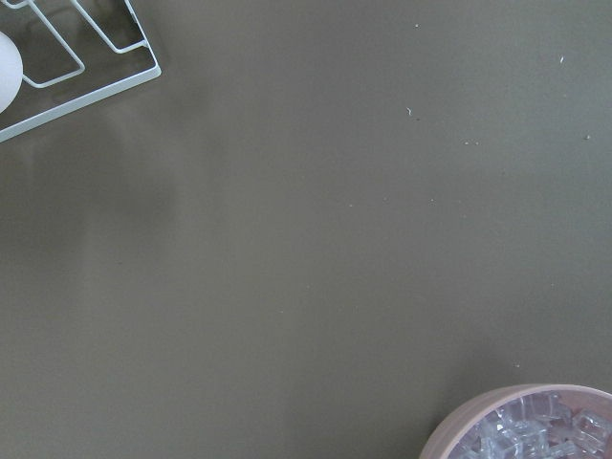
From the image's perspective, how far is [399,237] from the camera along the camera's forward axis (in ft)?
1.275

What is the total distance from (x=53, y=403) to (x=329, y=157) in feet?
0.978

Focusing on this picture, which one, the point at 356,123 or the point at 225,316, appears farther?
the point at 356,123

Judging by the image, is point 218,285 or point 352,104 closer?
point 218,285

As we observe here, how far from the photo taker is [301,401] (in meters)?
0.362

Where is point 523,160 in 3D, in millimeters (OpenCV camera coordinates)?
(200, -66, 410)

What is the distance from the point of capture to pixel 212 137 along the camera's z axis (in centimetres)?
38.5

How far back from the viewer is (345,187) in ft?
1.280

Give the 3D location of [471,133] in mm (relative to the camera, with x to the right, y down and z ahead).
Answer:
(152, -91, 409)

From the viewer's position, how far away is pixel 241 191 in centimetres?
38.1

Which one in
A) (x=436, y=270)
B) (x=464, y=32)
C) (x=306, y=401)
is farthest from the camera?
(x=464, y=32)

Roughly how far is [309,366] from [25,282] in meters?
0.238

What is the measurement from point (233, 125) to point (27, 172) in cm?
17.4

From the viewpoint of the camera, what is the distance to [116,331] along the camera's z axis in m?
0.355

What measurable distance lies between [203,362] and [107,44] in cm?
28.3

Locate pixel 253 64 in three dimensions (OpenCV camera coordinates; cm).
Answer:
(-4.7, -15.0, 39.7)

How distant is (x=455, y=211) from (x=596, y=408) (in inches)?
7.17

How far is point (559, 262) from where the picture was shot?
40.0cm

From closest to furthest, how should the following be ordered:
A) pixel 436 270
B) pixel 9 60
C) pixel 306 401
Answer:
pixel 9 60, pixel 306 401, pixel 436 270

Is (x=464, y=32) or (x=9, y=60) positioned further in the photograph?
(x=464, y=32)

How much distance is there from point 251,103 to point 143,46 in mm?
104

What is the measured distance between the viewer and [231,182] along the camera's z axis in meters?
0.381

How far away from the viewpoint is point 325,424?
1.185ft
